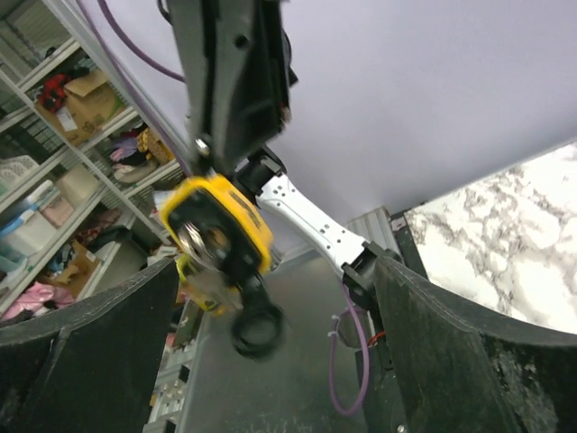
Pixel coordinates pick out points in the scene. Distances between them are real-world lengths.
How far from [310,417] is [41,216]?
198.1 centimetres

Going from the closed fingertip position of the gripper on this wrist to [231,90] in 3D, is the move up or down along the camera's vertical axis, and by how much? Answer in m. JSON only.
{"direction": "up", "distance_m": 0.090}

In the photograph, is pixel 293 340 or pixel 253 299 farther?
pixel 293 340

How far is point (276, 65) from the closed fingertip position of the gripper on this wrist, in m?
0.15

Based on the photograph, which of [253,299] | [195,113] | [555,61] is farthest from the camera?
[555,61]

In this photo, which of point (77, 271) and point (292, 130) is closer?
point (292, 130)

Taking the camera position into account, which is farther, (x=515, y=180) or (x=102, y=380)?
(x=515, y=180)

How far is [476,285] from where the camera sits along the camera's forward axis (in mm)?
557

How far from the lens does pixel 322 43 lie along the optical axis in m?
0.62

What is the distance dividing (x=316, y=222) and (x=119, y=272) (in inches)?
84.77

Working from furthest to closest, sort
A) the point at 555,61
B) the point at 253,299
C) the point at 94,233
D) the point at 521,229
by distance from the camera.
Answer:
the point at 94,233, the point at 555,61, the point at 521,229, the point at 253,299

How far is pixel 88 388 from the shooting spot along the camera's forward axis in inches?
3.19

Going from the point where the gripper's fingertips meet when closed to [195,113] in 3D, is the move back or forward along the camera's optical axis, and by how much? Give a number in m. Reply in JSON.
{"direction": "forward", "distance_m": 0.045}

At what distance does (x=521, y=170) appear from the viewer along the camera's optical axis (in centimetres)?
68.0

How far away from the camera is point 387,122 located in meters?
0.70

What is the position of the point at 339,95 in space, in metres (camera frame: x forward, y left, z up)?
(0.673, -0.092, 0.235)

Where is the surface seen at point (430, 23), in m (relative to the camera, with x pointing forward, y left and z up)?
(0.598, -0.238, 0.334)

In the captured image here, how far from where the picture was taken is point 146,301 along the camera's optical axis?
0.375 ft

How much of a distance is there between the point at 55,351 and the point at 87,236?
2667 mm

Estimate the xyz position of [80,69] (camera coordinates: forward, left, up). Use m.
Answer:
(1.954, 1.175, 0.830)

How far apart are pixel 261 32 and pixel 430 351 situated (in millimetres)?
200

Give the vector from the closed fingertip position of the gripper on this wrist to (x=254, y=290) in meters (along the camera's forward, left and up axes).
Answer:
(0.002, 0.009, -0.011)

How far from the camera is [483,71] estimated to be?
2.108 feet

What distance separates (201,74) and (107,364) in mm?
164

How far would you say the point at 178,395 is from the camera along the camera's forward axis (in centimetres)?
72.8

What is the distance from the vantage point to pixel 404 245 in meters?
0.71

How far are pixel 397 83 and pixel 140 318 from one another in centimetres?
66.4
